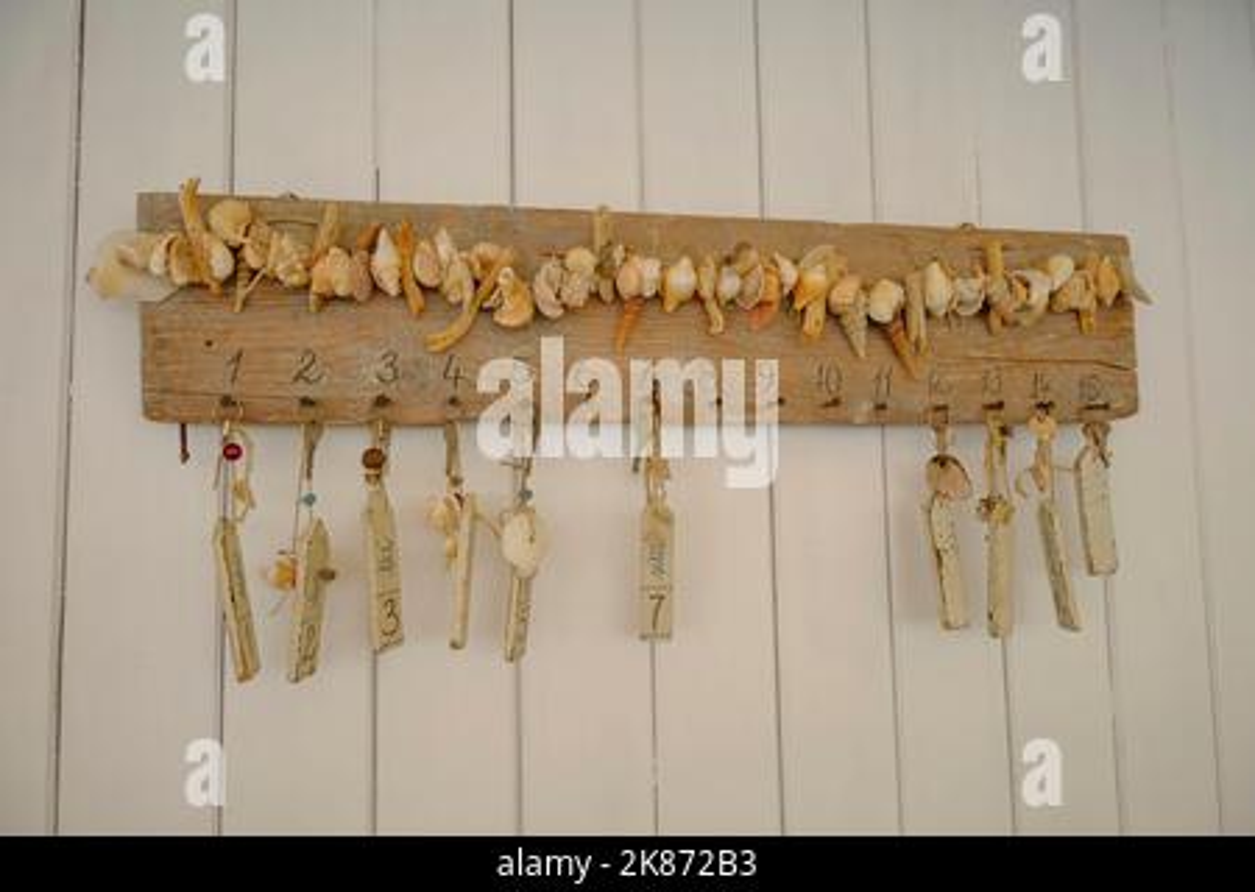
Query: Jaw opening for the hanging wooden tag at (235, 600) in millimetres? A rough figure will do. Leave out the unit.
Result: 15
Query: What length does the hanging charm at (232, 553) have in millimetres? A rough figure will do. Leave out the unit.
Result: 155
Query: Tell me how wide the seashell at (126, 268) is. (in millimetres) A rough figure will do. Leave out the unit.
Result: 45
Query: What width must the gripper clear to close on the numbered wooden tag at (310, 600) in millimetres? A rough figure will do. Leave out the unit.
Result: 18
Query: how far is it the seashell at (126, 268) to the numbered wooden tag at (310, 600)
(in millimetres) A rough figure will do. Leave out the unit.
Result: 225
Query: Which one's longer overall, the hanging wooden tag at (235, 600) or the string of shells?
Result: string of shells
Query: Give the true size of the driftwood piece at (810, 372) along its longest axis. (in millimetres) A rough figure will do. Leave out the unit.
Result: 615
